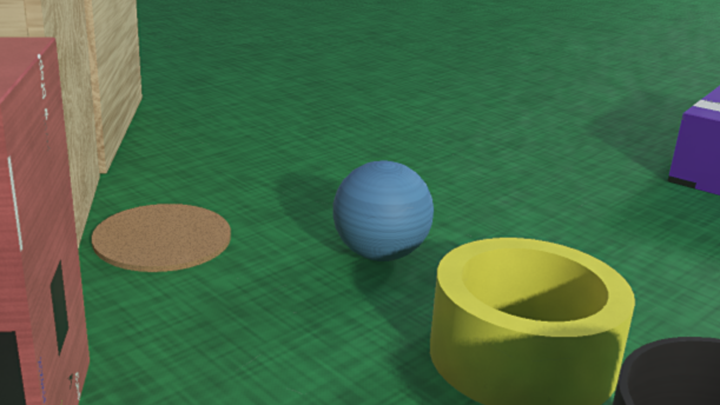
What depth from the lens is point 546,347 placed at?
0.388m

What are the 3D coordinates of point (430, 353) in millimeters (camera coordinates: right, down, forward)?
(39, 84, 448)

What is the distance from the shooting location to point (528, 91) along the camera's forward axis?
92.4 centimetres

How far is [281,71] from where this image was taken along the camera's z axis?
95.3 cm

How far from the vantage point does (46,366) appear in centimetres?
32.7

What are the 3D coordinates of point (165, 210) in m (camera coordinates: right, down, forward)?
(-0.143, 0.006, 0.586)

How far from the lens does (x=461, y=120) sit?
0.818 meters

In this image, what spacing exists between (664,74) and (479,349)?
729 mm

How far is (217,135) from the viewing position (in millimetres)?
744

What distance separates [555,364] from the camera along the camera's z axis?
0.392m

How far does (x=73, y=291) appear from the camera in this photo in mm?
383

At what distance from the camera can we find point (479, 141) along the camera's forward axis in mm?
764

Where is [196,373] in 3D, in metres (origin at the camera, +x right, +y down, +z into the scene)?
(-0.086, 0.090, 0.420)
